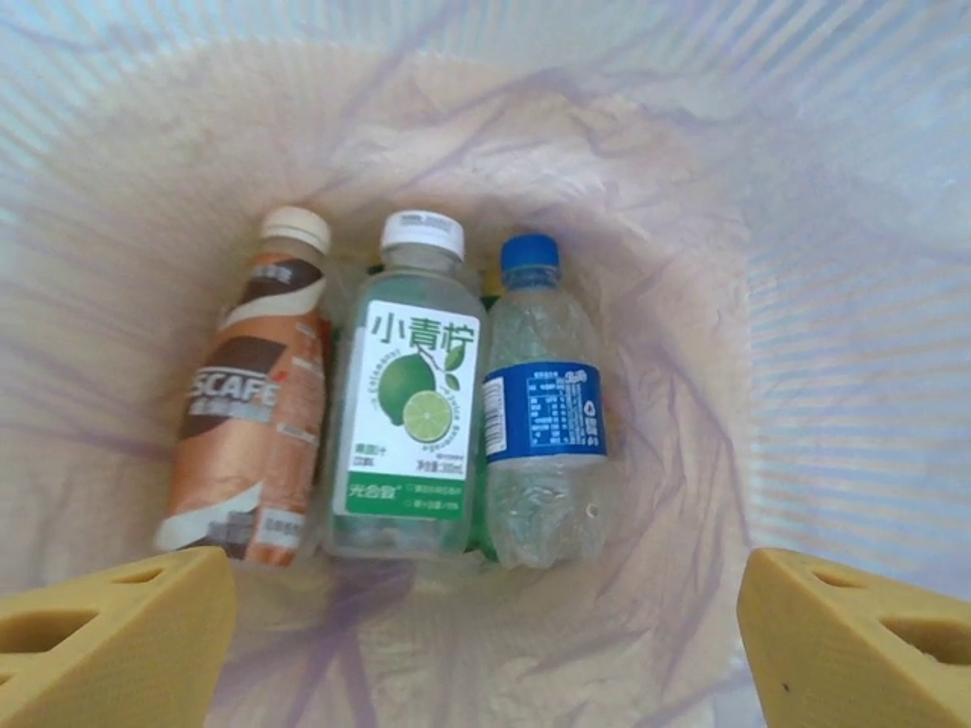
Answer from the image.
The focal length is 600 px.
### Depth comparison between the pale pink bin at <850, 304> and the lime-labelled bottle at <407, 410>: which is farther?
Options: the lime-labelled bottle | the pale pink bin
the lime-labelled bottle

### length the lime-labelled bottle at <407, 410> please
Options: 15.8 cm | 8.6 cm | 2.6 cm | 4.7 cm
15.8 cm

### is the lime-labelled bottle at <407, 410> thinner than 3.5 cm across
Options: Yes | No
No

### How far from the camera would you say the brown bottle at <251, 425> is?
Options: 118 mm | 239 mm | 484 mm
239 mm

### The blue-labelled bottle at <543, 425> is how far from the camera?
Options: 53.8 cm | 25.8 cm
25.8 cm

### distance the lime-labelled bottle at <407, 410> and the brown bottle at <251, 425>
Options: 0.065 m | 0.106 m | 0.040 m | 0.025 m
0.065 m

